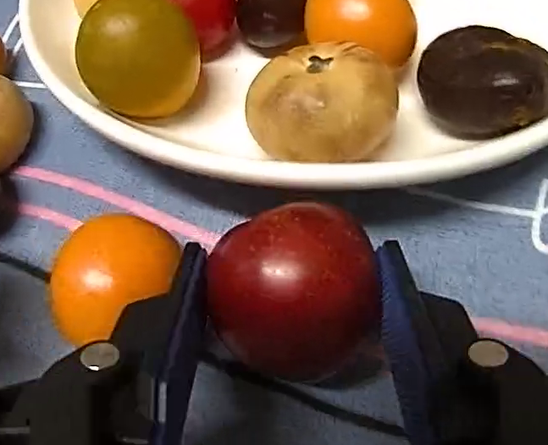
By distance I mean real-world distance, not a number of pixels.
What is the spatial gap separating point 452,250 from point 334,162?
0.045 metres

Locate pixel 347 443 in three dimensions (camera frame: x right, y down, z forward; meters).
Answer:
(0.018, 0.056, 0.122)

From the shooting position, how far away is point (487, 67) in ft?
0.431

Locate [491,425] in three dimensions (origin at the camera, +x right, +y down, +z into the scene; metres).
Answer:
(0.031, 0.032, 0.069)

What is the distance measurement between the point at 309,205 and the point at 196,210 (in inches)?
2.09

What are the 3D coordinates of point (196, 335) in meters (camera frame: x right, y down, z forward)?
(-0.016, 0.024, 0.107)

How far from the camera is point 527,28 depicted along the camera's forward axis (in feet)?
0.588

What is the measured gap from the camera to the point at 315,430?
0.409 ft

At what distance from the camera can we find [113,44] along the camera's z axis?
0.452 feet

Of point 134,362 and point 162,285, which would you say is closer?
point 134,362

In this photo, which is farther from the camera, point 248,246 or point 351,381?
point 351,381

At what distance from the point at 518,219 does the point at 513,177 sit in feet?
0.050

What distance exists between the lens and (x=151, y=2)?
0.139 meters

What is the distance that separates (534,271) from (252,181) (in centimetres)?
8.3

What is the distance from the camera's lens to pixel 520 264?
0.137 metres

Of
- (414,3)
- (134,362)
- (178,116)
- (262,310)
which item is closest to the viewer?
(134,362)

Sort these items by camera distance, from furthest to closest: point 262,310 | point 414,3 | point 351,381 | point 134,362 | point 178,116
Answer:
point 414,3 → point 178,116 → point 351,381 → point 262,310 → point 134,362

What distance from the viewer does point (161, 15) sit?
5.45 inches

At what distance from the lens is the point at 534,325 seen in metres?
0.128

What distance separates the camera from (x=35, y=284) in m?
0.151

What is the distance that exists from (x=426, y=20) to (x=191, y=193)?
11.2cm

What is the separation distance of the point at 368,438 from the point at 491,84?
0.324 ft

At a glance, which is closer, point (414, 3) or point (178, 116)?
point (178, 116)
